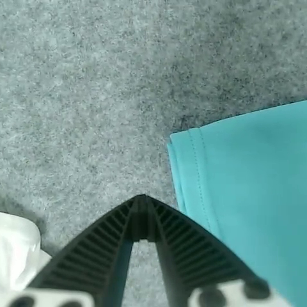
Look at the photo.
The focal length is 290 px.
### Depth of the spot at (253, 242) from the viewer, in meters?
0.189 meters

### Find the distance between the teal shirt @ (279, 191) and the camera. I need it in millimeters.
184 millimeters

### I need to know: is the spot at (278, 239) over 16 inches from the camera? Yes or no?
No

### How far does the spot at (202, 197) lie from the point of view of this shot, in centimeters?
19.0 centimeters

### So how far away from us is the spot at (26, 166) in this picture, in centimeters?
20.7 centimeters

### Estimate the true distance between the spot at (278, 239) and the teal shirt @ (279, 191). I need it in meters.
0.032 meters

